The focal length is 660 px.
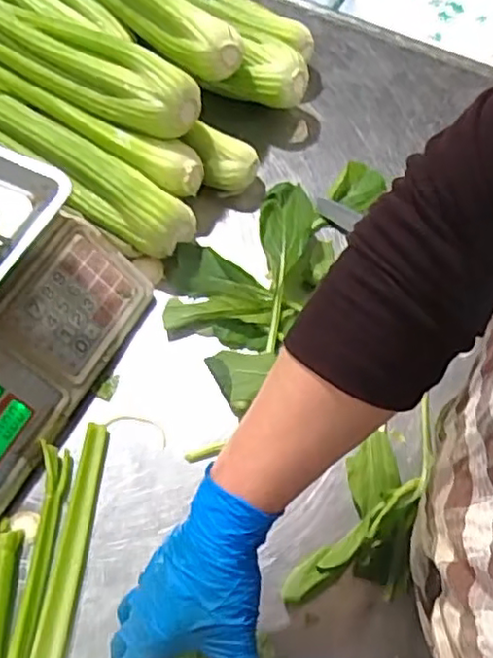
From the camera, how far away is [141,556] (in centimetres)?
51.6

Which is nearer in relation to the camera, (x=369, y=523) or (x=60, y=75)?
(x=369, y=523)

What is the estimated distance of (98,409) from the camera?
1.904ft

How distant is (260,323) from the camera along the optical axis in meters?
0.624

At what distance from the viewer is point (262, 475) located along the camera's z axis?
379mm

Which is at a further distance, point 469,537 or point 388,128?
point 388,128

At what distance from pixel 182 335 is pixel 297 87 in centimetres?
31.5

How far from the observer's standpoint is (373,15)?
4.744ft

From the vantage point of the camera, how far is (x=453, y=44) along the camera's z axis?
1.408 m

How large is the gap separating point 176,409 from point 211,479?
196mm

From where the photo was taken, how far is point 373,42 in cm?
85.2

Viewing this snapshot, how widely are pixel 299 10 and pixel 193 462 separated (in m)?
0.627

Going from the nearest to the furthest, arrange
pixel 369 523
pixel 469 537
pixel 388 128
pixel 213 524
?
pixel 469 537
pixel 213 524
pixel 369 523
pixel 388 128

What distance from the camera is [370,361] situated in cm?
36.4

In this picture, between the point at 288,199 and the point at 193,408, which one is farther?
the point at 288,199

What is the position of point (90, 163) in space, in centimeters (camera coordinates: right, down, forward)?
(-14.7, -15.6, 65.0)

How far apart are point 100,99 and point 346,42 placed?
1.146ft

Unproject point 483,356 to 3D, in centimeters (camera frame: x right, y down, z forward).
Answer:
(12.6, 1.5, 34.0)

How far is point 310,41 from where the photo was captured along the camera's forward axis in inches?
31.29

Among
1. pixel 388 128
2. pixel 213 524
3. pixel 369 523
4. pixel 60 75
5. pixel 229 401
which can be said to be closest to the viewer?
pixel 213 524

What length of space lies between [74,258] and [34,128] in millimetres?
175

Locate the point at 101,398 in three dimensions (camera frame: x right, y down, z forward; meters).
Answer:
(-0.128, 0.063, 0.587)

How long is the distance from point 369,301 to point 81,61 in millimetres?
463
